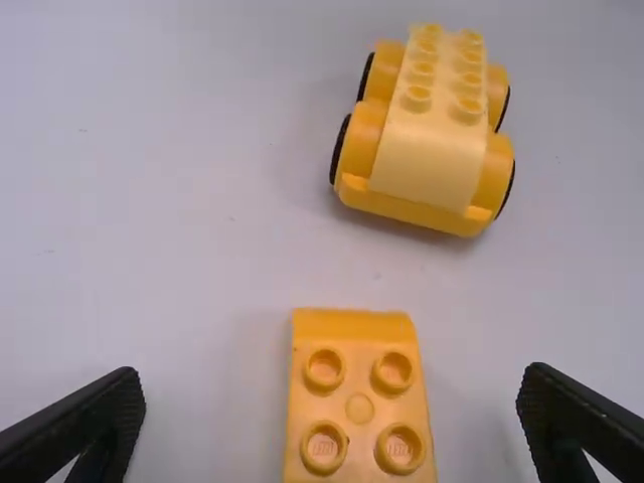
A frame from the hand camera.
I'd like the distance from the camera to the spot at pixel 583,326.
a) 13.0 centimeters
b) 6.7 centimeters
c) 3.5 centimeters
a) 13.0 centimeters
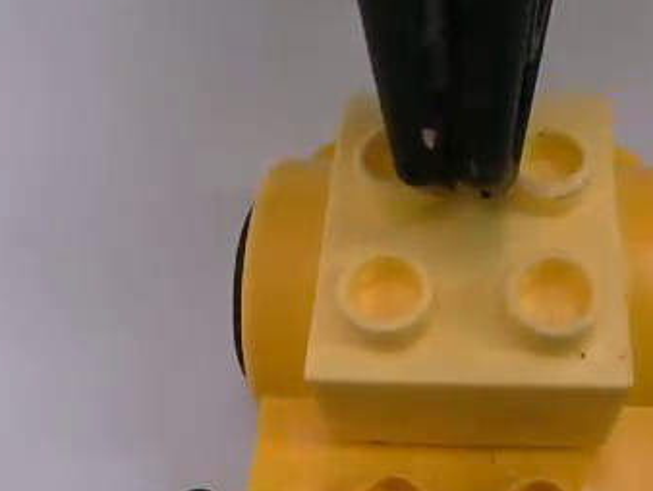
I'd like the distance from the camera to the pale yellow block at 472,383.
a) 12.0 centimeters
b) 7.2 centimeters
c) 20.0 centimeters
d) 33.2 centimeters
b) 7.2 centimeters
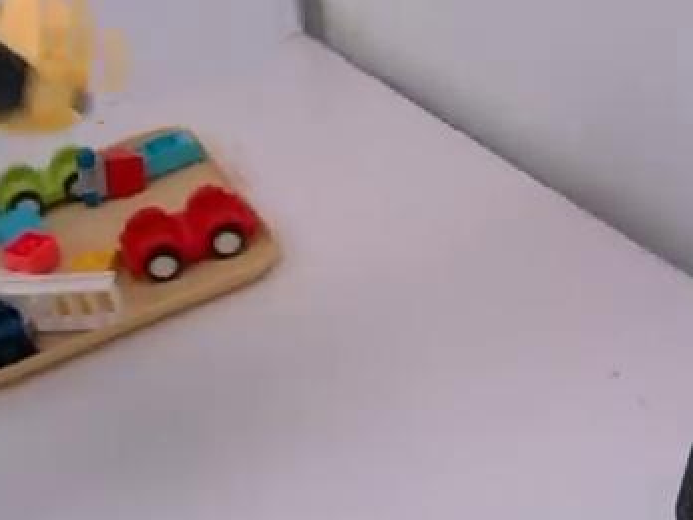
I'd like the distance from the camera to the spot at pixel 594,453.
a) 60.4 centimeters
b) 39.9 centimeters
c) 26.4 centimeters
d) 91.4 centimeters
b) 39.9 centimeters
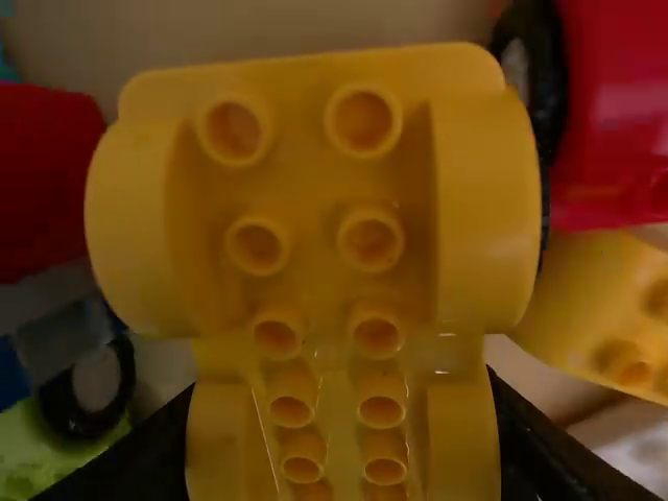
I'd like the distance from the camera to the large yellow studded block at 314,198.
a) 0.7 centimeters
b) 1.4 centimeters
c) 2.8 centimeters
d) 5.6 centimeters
d) 5.6 centimeters
